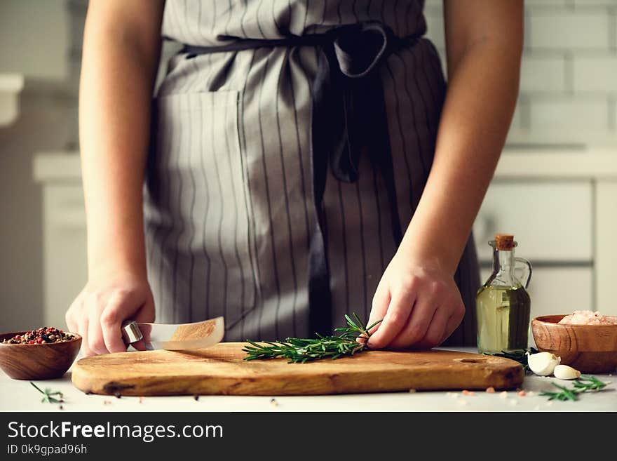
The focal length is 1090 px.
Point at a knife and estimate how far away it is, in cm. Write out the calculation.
Position in the image: (175, 334)
Edge pixels: (122, 335), (224, 333)
Size in the image = sqrt((224 - 122)^2 + (335 - 333)^2) = 102 px
Real size ≈ 10.4 cm
Depth = focal length * real size / size in the image = 1090 * 10.4 / 102 = 111.1 cm
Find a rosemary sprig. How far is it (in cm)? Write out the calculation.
Position in the image: (315, 346)
Edge pixels: (245, 357), (381, 321)
Size in the image = sqrt((381 - 245)^2 + (357 - 321)^2) = 141 px
Real size ≈ 14.0 cm
Depth = focal length * real size / size in the image = 1090 * 14.0 / 141 = 108.2 cm
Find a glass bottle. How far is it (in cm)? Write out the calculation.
Position in the image: (503, 301)
Edge pixels: (500, 351), (509, 235)
Size in the image = sqrt((509 - 500)^2 + (351 - 235)^2) = 116 px
Real size ≈ 12.1 cm
Depth = focal length * real size / size in the image = 1090 * 12.1 / 116 = 113.7 cm
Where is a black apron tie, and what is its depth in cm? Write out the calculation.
Position in the image: (338, 128)
Edge pixels: (330, 332), (341, 27)
Size in the image = sqrt((341 - 330)^2 + (332 - 27)^2) = 305 px
Real size ≈ 36.5 cm
Depth = focal length * real size / size in the image = 1090 * 36.5 / 305 = 130.4 cm
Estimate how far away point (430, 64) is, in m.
1.378
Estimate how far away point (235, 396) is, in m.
0.998
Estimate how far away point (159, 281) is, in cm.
139.5
